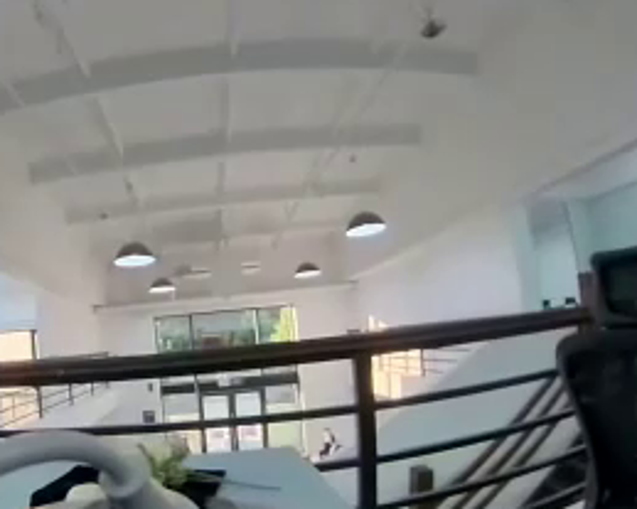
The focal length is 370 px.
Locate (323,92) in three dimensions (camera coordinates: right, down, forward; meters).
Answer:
(0.134, -1.916, 4.510)

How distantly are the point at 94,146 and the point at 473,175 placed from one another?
476.9 cm

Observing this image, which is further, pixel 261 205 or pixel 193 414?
pixel 193 414

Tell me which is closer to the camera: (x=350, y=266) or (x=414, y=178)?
(x=414, y=178)

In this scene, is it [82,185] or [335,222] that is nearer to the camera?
[82,185]

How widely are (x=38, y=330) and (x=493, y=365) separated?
5.912m

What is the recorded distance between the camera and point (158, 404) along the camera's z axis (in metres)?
7.259

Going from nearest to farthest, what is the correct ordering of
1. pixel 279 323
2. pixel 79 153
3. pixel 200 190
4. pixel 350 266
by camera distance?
pixel 79 153
pixel 200 190
pixel 279 323
pixel 350 266

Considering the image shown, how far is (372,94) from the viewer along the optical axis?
4.493 m

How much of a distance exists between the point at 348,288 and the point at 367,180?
7.148ft

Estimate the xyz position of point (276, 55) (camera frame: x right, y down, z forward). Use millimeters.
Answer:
(-308, -2006, 3675)

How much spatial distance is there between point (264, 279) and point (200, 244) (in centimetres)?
139.4

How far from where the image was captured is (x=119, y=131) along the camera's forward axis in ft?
13.400

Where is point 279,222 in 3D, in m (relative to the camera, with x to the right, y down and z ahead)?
(-0.685, -0.581, 6.854)

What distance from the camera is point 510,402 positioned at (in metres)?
3.045

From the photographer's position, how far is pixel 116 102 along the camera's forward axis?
3584mm

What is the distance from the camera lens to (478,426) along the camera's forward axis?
2.883 meters

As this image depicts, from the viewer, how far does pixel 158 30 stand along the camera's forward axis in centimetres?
295.3

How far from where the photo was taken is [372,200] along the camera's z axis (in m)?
7.220

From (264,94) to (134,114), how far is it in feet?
5.013

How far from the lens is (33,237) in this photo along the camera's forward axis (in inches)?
170.59

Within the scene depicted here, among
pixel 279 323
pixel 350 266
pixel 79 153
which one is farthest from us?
pixel 350 266

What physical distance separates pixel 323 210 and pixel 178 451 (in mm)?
6565
